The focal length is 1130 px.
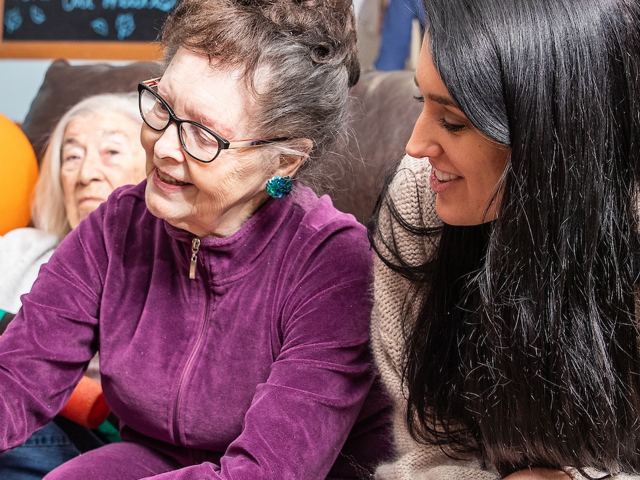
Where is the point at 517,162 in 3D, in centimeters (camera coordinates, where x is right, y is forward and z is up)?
(19, 112, 7)

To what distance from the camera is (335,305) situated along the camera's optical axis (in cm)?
134

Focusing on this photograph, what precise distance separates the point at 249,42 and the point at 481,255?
0.36 metres

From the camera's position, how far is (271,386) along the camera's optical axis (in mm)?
1259

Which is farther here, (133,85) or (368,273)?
(133,85)

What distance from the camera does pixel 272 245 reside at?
138 centimetres

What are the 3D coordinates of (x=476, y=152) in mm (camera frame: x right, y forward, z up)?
(154, 1153, 86)

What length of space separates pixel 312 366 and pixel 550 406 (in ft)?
0.88

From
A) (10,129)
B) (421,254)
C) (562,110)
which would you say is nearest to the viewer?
(562,110)

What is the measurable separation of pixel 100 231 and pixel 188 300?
0.58 ft

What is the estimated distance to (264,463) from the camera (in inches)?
47.6

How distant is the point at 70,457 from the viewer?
5.57ft

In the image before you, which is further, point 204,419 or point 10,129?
point 10,129

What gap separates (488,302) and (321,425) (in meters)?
0.25

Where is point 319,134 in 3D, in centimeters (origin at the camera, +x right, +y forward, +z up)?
(0, 140, 13)

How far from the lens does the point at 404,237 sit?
4.41 feet

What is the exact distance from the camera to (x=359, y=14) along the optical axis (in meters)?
5.05

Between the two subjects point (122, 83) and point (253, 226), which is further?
point (122, 83)

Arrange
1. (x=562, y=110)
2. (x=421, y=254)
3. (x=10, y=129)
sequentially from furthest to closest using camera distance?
(x=10, y=129) → (x=421, y=254) → (x=562, y=110)

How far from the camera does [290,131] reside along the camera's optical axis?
4.42ft

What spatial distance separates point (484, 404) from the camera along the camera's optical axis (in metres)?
1.21

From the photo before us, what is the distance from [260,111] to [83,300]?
13.7 inches

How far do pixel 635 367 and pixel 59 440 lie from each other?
2.91ft
